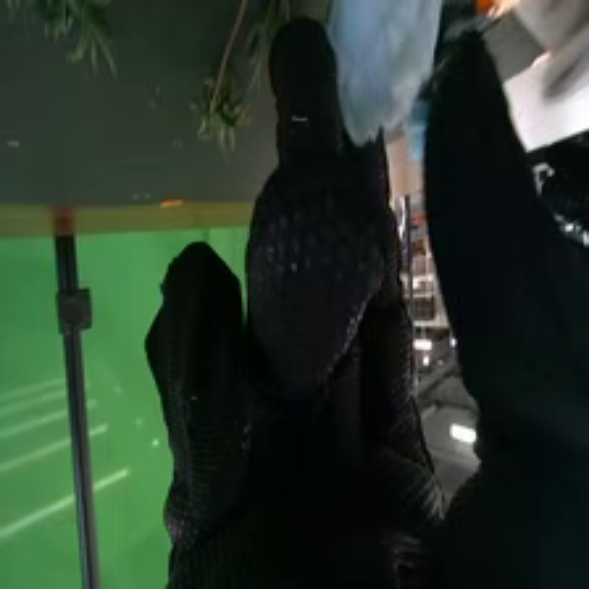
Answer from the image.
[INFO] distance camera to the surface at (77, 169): 21.6 centimetres
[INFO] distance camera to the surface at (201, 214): 39.1 centimetres
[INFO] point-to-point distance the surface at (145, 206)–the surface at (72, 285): 15.3 centimetres
